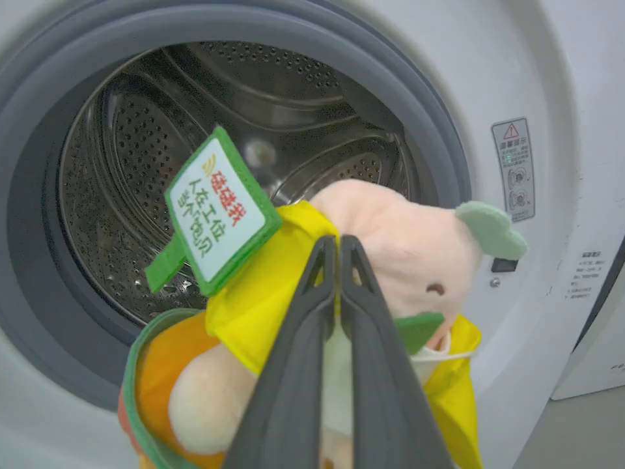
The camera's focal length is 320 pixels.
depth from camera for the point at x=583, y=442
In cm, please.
Approximately 57.4 cm.

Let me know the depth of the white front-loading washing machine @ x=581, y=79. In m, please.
Approximately 0.178 m.

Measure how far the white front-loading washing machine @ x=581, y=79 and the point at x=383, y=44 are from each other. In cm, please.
Approximately 12.9 cm.

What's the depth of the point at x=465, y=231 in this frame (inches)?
Approximately 4.5 in.

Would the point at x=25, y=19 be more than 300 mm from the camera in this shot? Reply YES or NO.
NO.

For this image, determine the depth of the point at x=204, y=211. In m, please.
Approximately 0.113 m.

